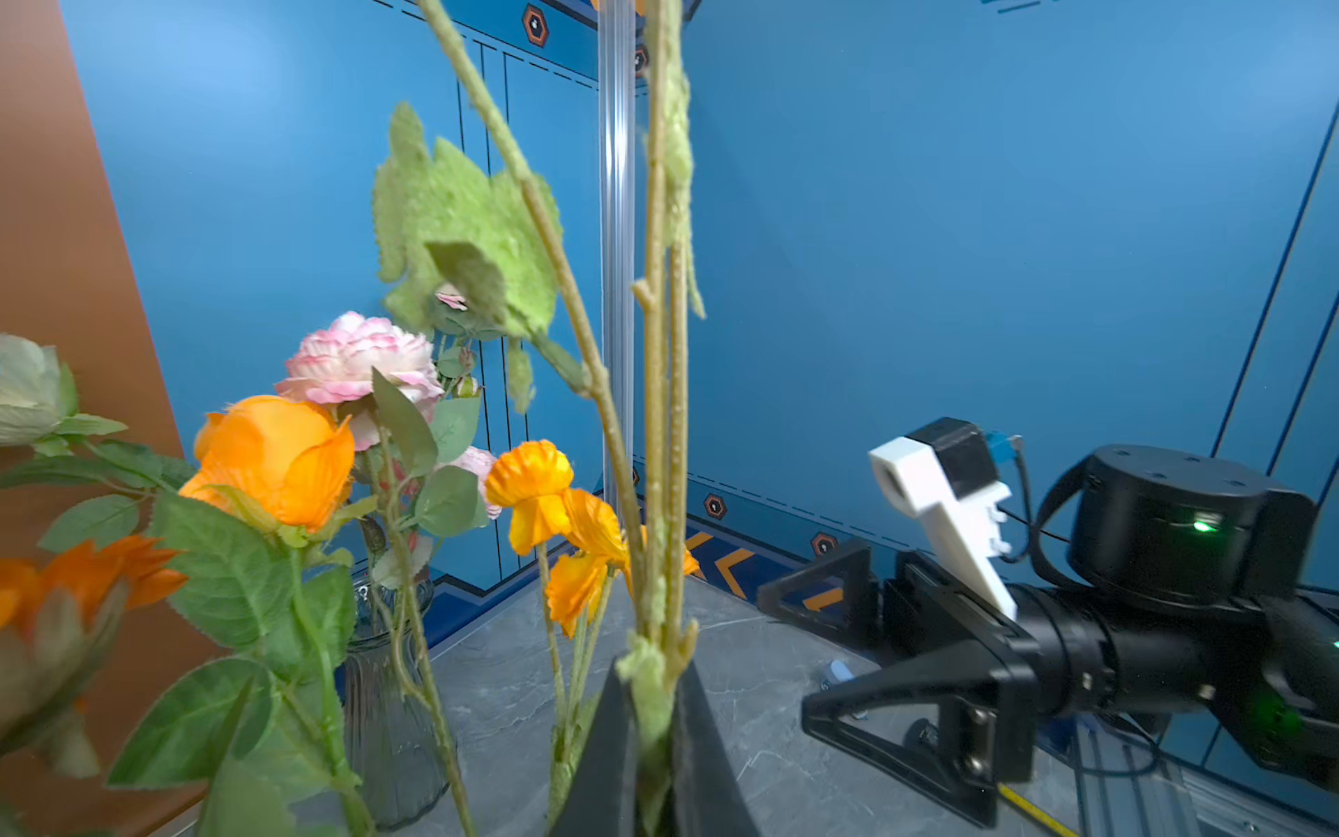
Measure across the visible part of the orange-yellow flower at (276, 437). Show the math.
Actual size: about 4.4 cm
Edges: (261, 507), (285, 400)
Size in pixels = sqrt((285 - 261)^2 + (507 - 400)^2) = 110 px
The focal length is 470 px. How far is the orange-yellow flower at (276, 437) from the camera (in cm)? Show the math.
Depth = focal length * actual size / size in pixels = 470 * 4.4 / 110 = 18.8 cm
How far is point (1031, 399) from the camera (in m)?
0.535
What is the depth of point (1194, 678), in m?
0.225
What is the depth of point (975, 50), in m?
0.501
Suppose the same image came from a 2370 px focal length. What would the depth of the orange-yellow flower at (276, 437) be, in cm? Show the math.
Depth = focal length * actual size / size in pixels = 2370 * 4.4 / 110 = 94.8 cm
